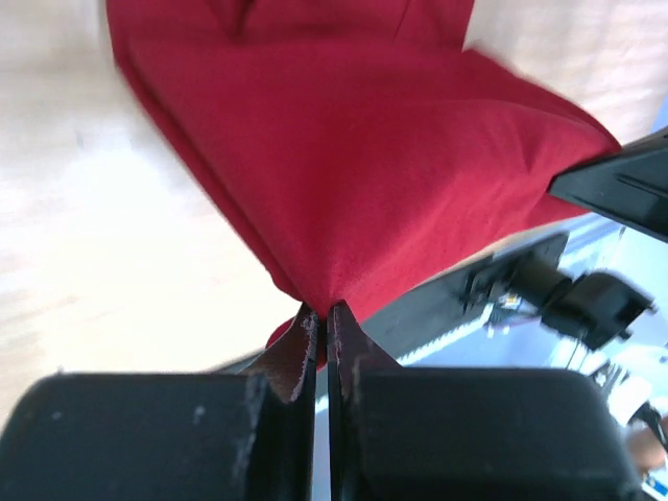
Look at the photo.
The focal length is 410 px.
Operator: The surface at x=363, y=242 is how far from the camera? Reply in plain English.
Robot: Estimated at 6.2 in.
Operator: What is the distance between the surface at x=498, y=46 and the surface at x=305, y=367, measured point to point? Reply in plain English.
Robot: About 14.5 in, straight-line.
Operator: dist the surface at x=363, y=242 to the surface at x=142, y=240? Reply in plain English.
Robot: Roughly 6.8 in.
Operator: Let me know the depth of the surface at x=280, y=373. Reply in plain English.
Robot: Depth: 3.1 in.
Operator: If I'm looking through this camera, how far away is the surface at x=305, y=367? Reply in plain English.
Robot: 3.2 in from the camera.
Operator: Which has the larger depth value, the surface at x=142, y=240 or the surface at x=498, y=46? Reply in plain English.
Robot: I think the surface at x=498, y=46.
